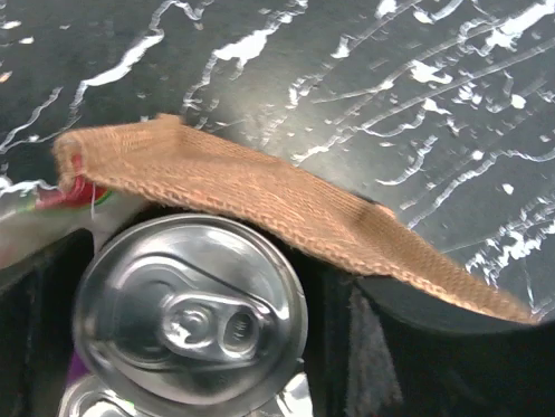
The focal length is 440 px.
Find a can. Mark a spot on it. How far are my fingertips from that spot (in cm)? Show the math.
Where the fingertips would meet: pixel (191, 236), depth ≈ 14.9 cm
Can: pixel (190, 322), depth ≈ 10.8 cm
Forward = object depth - fingertip depth = 10.8 - 14.9 = -4.1 cm
Right of the fingertips ≈ 0.2 cm
Down from the fingertips ≈ 1.7 cm
Distance = √(forward² + right² + down²) = √((-4.1)² + 0.2² + 1.7²) = 4.4 cm
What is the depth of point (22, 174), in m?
0.249
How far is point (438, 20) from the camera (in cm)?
23.7
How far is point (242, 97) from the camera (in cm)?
24.3
